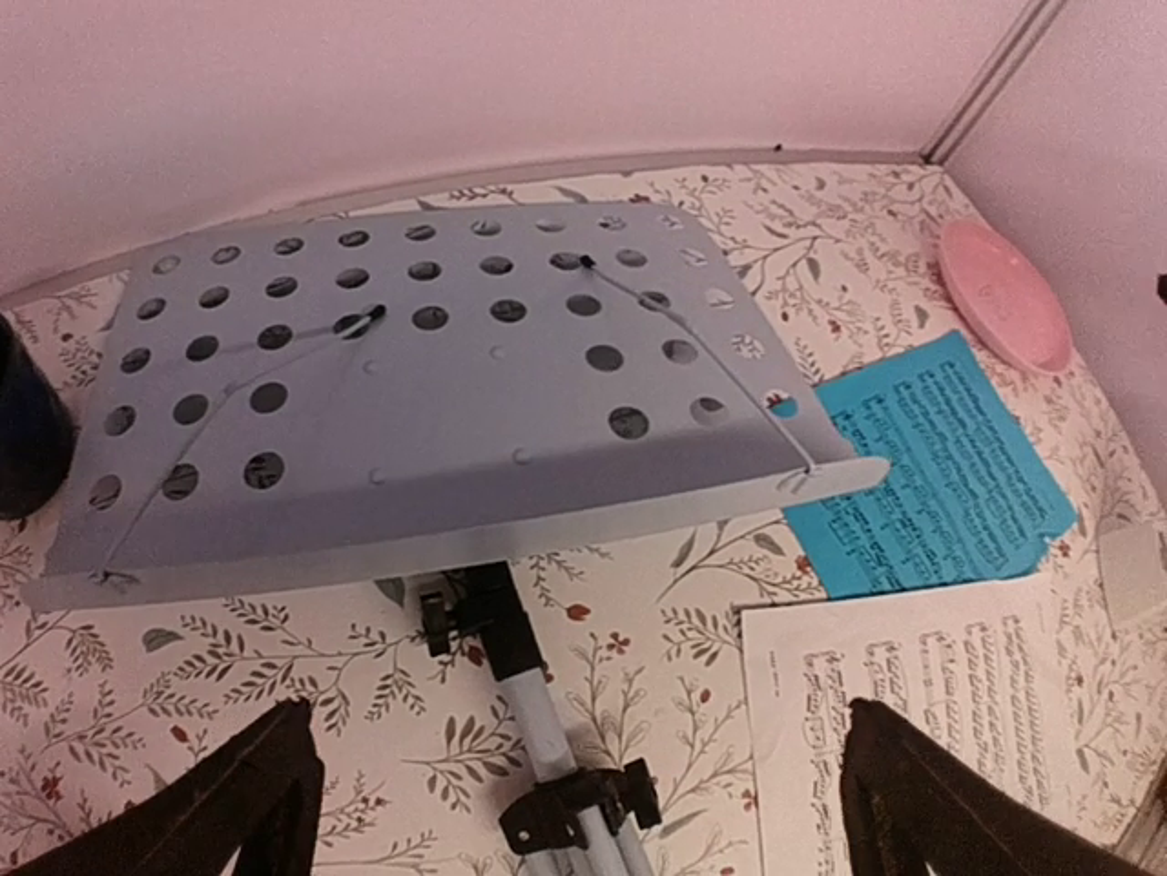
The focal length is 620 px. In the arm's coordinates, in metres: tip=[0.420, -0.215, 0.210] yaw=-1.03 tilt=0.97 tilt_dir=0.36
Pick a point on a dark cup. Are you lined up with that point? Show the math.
Dark cup: pixel (39, 438)
Going straight down, the gripper lands at: (473, 741)
Offset right in the picture ≈ -0.245 m
Offset up in the picture ≈ 0.111 m
Picture right, in the arm's axes = (cos(yaw), sin(yaw)) = (cos(-1.03), sin(-1.03)) = (0.515, -0.857)
Picture up, in the arm's axes = (-sin(yaw), cos(yaw)) = (0.857, 0.515)
Move = offset right * picture right + offset up * picture up = -0.245 * (0.515, -0.857) + 0.111 * (0.857, 0.515) = (-0.031, 0.267) m
Target = tip + move = (0.420, -0.215) + (-0.031, 0.267) = (0.389, 0.052) m
Distance to move = sqrt((-0.031)^2 + 0.267^2) = 0.269 m
Lined up (within 0.02 m)? 0.269 >= 0.02, so no
